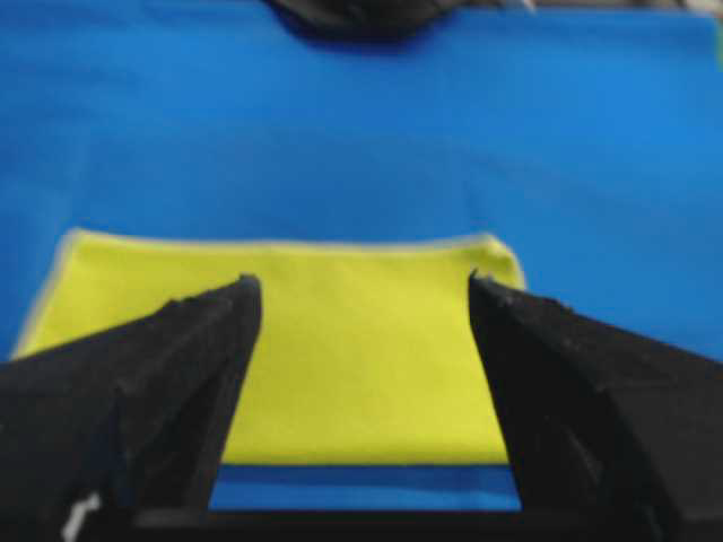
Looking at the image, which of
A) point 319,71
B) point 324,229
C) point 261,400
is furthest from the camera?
point 319,71

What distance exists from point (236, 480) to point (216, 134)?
0.974 ft

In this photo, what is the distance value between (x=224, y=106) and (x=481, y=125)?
21.5 centimetres

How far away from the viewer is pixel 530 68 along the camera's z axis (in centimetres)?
65.2

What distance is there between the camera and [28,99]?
0.599 meters

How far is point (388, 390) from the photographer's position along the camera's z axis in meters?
0.403

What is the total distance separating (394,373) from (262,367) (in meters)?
0.076

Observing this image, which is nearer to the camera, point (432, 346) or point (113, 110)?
point (432, 346)

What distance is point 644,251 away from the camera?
0.508 metres

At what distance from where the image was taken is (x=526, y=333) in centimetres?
11.3

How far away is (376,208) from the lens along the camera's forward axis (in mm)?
528

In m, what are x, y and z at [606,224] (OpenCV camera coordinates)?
(0.188, -0.031, 0.525)

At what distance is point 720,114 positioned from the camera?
61.6 centimetres

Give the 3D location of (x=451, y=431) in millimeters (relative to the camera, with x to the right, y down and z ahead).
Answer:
(56, 90, 392)

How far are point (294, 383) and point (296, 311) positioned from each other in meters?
0.050

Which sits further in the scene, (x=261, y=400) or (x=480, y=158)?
(x=480, y=158)

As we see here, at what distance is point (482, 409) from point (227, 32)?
0.448m

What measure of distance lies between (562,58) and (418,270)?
0.308 m

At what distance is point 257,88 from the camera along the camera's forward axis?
2.033 feet

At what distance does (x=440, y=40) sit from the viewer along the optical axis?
678 millimetres

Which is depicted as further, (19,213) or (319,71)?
(319,71)

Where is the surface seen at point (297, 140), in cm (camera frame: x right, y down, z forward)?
(-4.1, -10.1, 57.6)

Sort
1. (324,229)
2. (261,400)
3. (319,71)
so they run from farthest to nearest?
(319,71) → (324,229) → (261,400)
